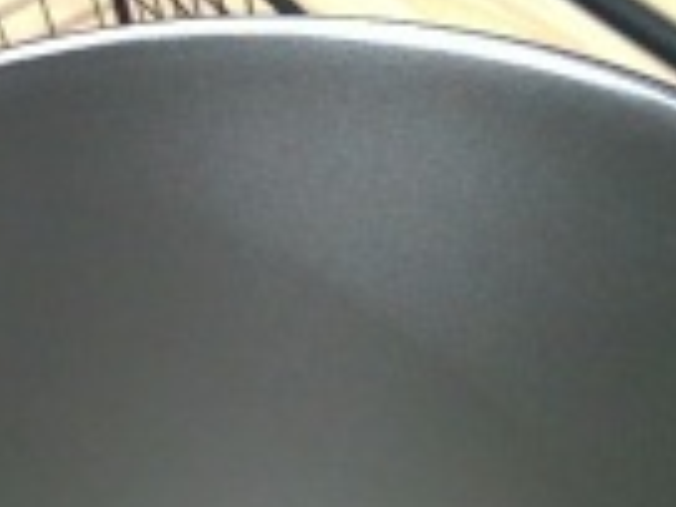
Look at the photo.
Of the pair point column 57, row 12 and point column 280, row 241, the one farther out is point column 57, row 12.
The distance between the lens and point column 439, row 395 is 10.4 centimeters.
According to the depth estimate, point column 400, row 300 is 10.5 centimeters from the camera.
